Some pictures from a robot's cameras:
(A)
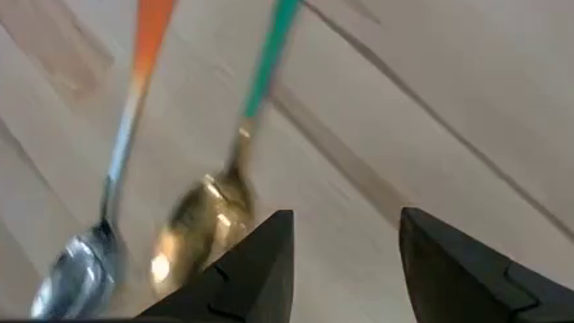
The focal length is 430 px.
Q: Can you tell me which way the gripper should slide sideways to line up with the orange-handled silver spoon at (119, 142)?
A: Left.
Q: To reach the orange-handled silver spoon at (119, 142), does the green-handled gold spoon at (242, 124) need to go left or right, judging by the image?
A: Left.
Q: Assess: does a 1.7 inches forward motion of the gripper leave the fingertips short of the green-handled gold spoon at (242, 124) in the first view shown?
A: Yep.
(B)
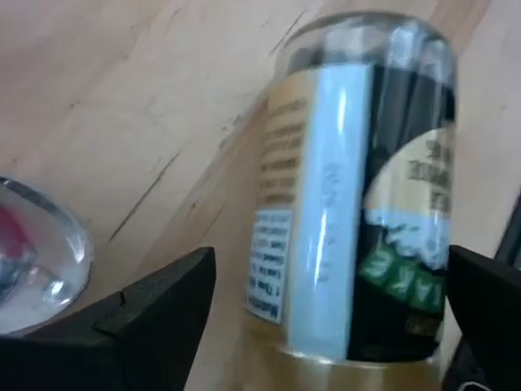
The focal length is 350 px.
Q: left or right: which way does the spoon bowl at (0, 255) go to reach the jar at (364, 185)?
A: Right.
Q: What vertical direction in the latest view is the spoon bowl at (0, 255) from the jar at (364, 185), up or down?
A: Down.
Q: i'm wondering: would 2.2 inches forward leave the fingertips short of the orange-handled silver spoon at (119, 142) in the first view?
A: Yep.
